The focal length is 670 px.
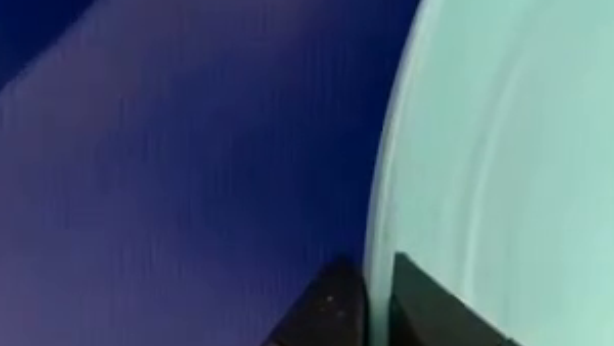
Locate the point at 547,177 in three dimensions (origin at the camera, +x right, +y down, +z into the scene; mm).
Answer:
(45, 1, 123)

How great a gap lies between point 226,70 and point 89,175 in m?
0.033

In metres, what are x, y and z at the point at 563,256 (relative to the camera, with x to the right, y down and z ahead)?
(0.049, 0.016, 0.126)

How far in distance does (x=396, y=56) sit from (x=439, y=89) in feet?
0.062

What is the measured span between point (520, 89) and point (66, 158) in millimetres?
85

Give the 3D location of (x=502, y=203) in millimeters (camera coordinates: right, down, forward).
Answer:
(36, 6, 122)

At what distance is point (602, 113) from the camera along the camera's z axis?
0.407 feet

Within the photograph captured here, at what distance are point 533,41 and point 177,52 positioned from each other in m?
0.065

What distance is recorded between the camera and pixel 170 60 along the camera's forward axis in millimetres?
123

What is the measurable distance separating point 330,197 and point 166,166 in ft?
0.108

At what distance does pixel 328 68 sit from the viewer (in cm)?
12.8

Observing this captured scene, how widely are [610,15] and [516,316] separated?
5.8 centimetres

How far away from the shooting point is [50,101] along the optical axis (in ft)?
0.398

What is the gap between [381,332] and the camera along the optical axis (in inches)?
3.53

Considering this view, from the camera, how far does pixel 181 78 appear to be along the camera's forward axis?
0.124 m

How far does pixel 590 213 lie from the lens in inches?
4.96

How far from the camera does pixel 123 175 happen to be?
12.6 cm

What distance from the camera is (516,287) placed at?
12.4 centimetres
